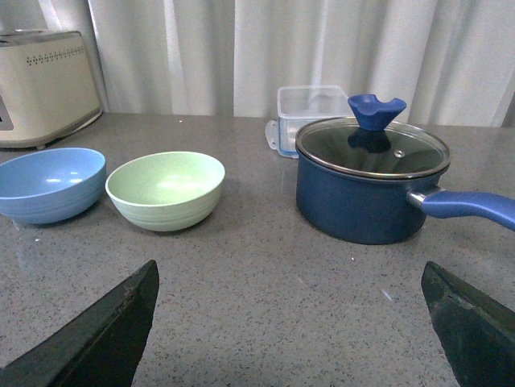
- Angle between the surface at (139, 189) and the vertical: 28 degrees
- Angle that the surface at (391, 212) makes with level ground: 85 degrees
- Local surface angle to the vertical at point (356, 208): 5 degrees
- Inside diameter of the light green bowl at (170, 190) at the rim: 12.8 centimeters
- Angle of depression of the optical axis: 30 degrees
